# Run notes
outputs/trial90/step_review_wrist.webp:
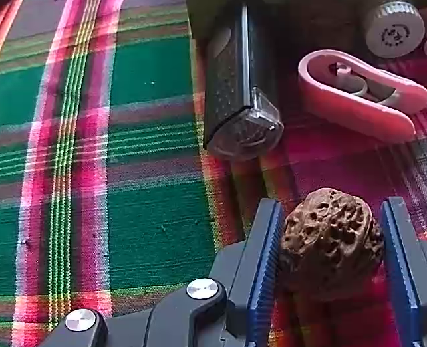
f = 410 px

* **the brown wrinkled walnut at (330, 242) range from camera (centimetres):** 10.1
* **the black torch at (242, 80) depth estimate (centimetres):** 12.9
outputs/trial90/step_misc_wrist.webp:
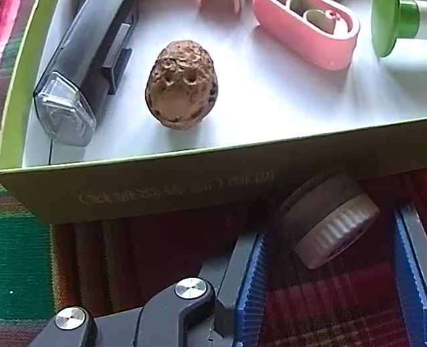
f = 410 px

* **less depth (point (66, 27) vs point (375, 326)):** point (375, 326)
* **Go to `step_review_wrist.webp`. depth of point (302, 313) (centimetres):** 11.6
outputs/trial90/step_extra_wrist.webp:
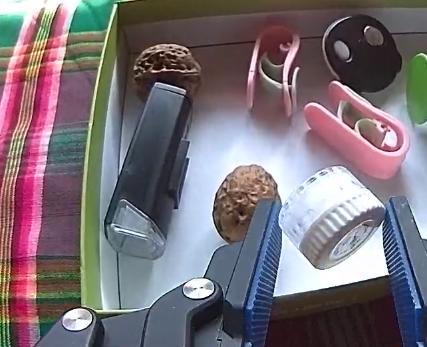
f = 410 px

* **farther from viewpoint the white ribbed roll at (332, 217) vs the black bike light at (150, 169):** black bike light
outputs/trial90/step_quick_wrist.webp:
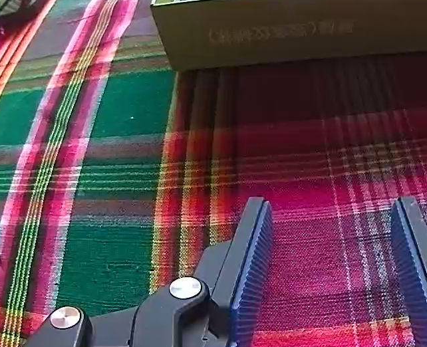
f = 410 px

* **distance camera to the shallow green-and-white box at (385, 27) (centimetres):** 14.3
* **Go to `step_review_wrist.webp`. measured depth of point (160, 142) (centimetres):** 15.6
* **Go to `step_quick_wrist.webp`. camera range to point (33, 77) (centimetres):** 21.1
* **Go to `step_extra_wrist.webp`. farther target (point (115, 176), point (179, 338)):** point (115, 176)
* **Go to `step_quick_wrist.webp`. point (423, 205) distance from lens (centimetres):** 12.0
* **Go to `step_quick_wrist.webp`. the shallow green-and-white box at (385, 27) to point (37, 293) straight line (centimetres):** 16.9
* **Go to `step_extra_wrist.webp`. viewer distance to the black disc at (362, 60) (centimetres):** 18.0
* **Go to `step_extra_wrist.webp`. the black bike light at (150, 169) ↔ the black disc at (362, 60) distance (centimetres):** 11.1
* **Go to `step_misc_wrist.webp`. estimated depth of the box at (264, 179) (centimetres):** 11.8
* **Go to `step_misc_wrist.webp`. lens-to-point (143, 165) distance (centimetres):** 10.5
